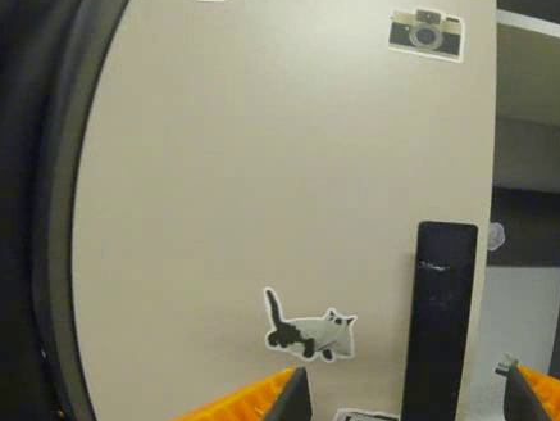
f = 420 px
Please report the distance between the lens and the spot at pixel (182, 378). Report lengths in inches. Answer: 9 inches
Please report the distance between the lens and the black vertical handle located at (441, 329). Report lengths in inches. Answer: 7 inches
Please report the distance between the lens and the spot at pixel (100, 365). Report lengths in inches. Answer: 9 inches
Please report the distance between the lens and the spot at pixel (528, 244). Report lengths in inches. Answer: 19 inches
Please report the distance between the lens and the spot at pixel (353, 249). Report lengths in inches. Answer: 9 inches
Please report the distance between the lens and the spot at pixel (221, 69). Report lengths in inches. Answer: 9 inches
